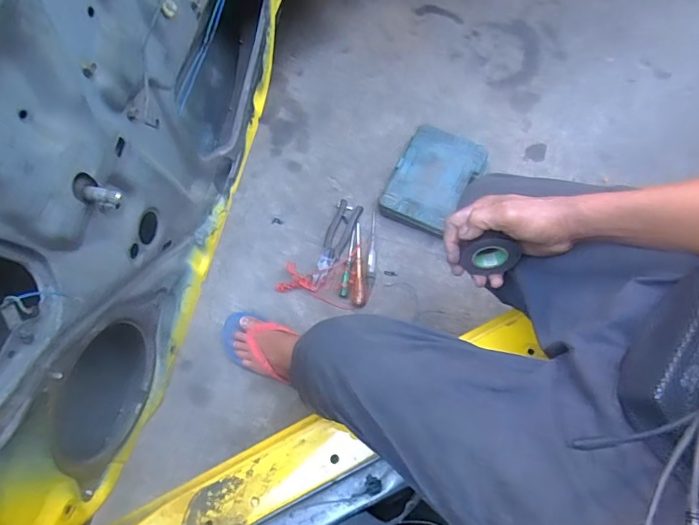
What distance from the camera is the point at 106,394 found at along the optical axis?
0.62 metres

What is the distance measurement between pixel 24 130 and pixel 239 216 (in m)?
0.70

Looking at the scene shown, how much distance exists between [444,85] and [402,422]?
974 mm

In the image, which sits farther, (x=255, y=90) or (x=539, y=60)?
(x=539, y=60)

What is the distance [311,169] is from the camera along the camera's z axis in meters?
1.10

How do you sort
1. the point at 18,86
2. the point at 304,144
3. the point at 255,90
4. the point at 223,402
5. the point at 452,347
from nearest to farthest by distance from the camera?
the point at 18,86, the point at 452,347, the point at 255,90, the point at 223,402, the point at 304,144

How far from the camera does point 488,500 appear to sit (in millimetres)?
359

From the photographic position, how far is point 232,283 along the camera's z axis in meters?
1.00

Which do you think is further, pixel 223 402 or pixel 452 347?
pixel 223 402

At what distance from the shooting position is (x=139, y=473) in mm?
859

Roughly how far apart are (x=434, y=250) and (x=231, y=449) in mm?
575

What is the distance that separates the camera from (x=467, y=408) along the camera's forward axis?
0.39 m

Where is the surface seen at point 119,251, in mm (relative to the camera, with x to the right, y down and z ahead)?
(-240, -11, 486)

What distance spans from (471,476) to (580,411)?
105 millimetres

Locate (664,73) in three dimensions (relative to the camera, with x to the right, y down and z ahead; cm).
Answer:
(77.9, -46.8, 114.9)

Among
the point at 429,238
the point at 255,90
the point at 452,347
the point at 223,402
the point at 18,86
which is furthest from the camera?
the point at 429,238

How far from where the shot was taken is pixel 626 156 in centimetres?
105.2

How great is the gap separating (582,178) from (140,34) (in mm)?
952

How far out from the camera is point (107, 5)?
41.8 cm

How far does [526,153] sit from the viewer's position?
42.89 inches

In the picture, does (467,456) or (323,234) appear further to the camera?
(323,234)

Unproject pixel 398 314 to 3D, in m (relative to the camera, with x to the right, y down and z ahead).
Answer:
(0.102, 0.107, 0.960)

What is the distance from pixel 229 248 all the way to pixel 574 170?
80.1 centimetres
